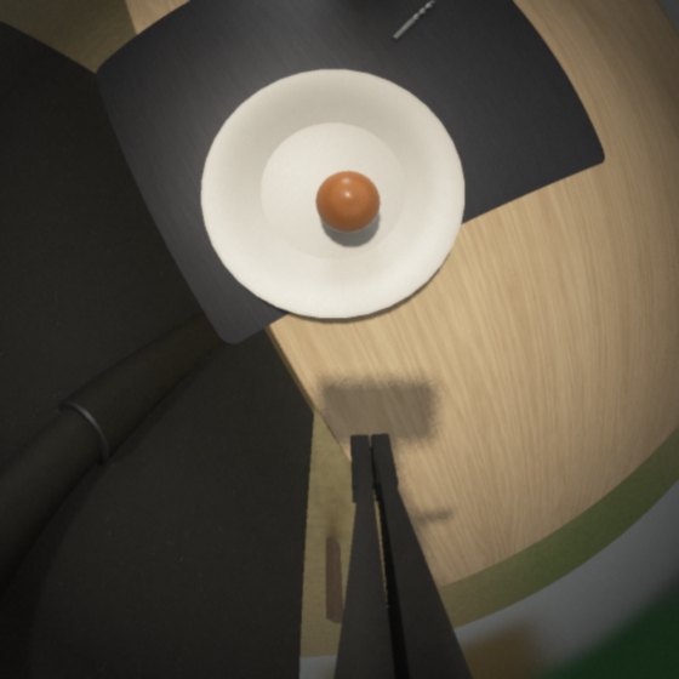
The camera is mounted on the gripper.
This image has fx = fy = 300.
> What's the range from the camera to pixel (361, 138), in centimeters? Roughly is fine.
19
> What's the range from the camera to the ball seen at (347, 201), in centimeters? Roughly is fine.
16
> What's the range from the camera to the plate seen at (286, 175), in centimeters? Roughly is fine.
20
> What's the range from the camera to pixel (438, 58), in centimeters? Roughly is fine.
17
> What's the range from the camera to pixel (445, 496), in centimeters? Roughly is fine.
30
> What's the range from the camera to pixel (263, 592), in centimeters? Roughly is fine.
39
